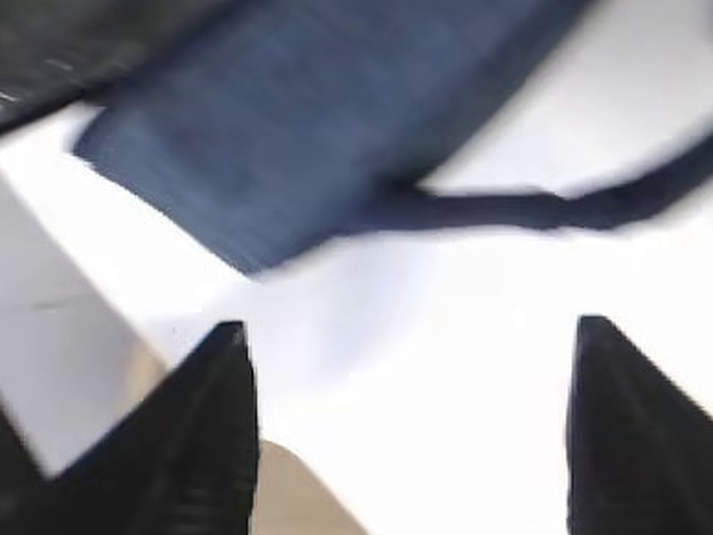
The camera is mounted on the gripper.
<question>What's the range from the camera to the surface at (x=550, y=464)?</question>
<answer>The surface at (x=550, y=464) sits about 33.4 cm away.</answer>
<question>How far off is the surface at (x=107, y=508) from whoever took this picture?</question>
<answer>The camera is 8.0 cm from the surface at (x=107, y=508).</answer>
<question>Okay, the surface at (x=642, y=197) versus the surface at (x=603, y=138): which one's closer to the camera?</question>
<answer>The surface at (x=642, y=197), by the look of it.</answer>
